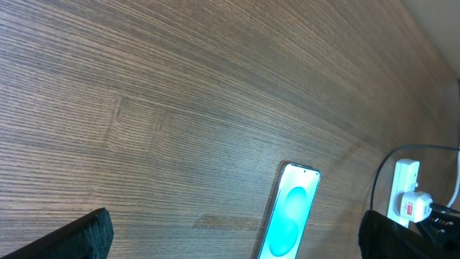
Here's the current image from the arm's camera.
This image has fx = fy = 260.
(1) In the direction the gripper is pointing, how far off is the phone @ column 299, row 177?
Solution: 19.5 cm
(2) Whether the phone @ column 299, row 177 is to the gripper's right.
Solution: yes
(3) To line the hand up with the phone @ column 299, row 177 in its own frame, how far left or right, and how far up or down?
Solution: right 7.6 cm, down 12.2 cm
